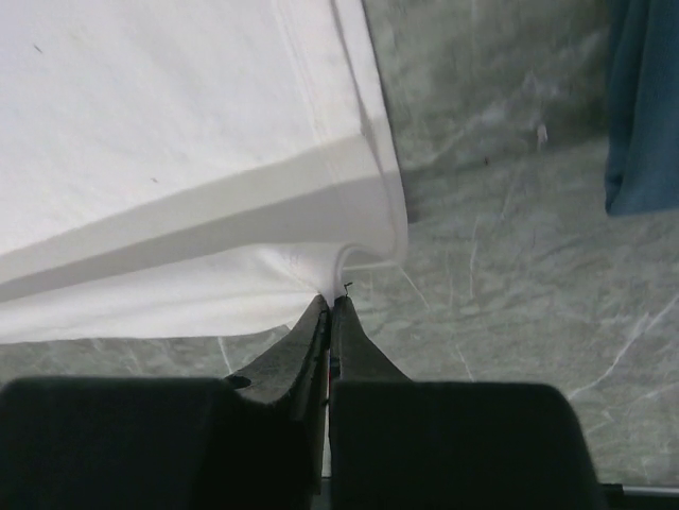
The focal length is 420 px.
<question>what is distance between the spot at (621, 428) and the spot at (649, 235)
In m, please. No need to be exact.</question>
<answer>0.15</answer>
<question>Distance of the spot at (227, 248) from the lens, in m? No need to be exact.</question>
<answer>0.21</answer>
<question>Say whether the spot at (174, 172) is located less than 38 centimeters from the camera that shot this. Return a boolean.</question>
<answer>true</answer>
